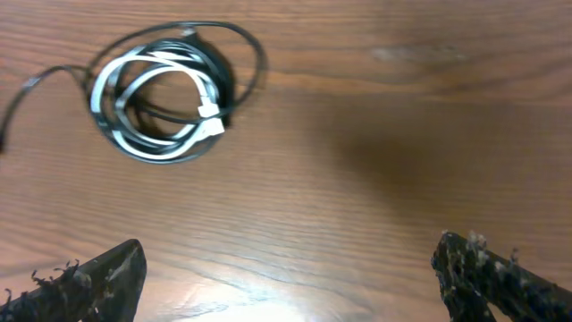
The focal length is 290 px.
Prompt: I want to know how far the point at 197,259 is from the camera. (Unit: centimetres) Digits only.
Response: 25.4

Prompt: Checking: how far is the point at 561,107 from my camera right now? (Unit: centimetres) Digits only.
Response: 23.5

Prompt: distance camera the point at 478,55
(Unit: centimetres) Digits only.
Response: 25.5

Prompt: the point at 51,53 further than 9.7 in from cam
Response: Yes

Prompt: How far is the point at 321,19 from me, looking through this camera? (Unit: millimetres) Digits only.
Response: 287

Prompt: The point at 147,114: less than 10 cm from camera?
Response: No

